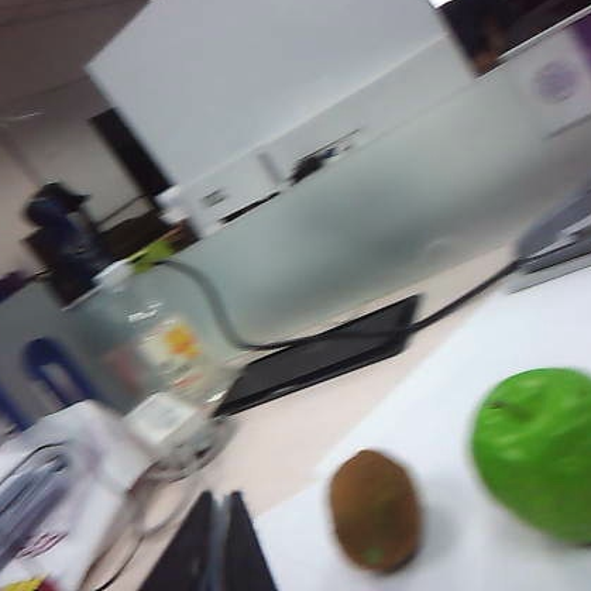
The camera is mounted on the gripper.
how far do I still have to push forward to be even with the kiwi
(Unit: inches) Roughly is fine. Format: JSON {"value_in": 7}
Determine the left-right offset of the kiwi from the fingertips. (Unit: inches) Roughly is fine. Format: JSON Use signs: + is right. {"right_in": 2}
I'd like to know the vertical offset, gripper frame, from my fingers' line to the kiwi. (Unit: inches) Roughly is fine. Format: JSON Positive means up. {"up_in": -9}
